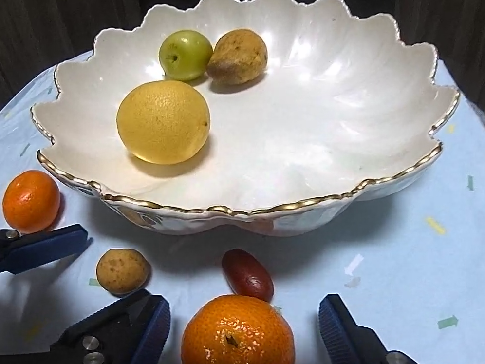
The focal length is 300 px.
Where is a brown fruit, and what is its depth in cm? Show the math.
Position in the image: (249, 278)
Edge pixels: (224, 254), (270, 300)
Span in pixels = √((270 - 224)² + (300 - 254)²) = 65 px
Actual span ≈ 3.3 cm
Depth = focal length × actual span / span in pixels = 300 × 3.3 / 65 = 15.2 cm
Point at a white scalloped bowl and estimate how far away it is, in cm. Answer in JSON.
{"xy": [343, 113], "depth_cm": 21.6}
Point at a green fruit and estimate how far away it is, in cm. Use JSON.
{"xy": [184, 54], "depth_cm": 22.6}
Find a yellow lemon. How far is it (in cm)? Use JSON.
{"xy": [162, 120], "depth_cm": 15.5}
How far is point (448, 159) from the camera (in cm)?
18.9
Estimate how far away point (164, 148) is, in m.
0.166
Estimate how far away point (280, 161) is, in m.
0.191
